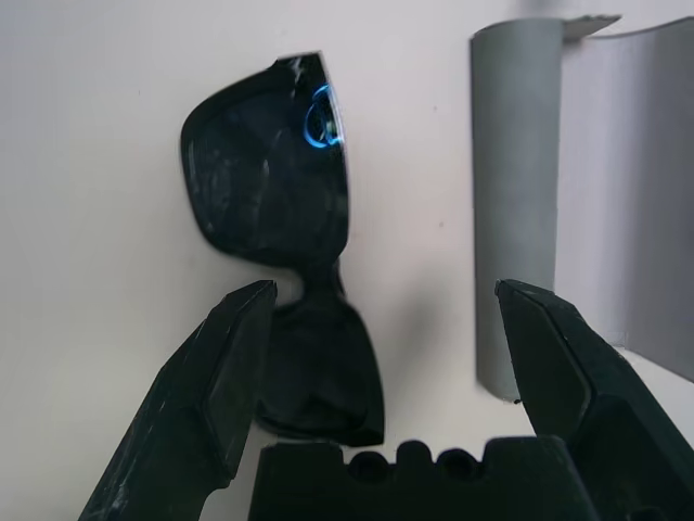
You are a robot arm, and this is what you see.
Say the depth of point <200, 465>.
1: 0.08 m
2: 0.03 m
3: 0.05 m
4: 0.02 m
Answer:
1
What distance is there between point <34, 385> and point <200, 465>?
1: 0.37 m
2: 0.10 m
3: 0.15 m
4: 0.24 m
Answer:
2
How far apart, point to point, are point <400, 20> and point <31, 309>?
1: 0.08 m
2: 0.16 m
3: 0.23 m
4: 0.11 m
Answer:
2
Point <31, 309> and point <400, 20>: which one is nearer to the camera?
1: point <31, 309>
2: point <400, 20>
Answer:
1
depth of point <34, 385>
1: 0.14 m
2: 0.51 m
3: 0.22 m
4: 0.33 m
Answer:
1
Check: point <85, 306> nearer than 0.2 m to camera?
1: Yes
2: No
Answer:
1
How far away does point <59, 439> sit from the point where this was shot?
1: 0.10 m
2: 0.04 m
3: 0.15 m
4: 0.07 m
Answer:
3
